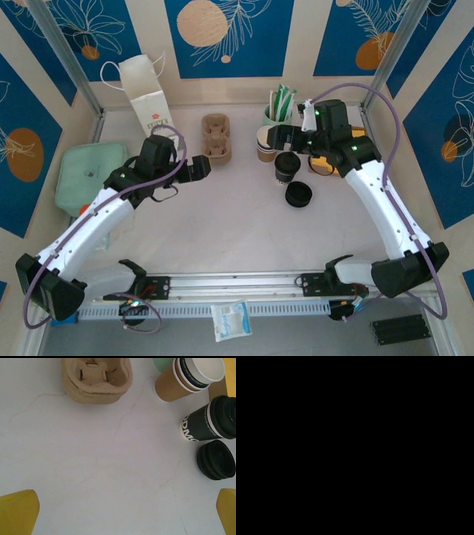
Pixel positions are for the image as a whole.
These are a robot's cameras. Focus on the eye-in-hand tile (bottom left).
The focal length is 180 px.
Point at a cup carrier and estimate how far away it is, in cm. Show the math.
Pixel: (96, 368)
Edge pixels: (62, 365), (129, 359)
Size in the image = sqrt((129 - 62)^2 + (365 - 359)^2) = 67 px
True size: about 10.9 cm
Distance = focal length * true size / size in the image = 180 * 10.9 / 67 = 29.3 cm
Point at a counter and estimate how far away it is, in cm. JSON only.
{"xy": [92, 460], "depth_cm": 32.5}
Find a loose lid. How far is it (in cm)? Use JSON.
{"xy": [216, 460], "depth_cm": 38.4}
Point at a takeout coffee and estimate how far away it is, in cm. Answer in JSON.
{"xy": [215, 420], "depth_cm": 33.3}
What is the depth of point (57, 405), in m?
0.320
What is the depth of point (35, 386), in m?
0.311
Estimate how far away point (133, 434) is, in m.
0.375
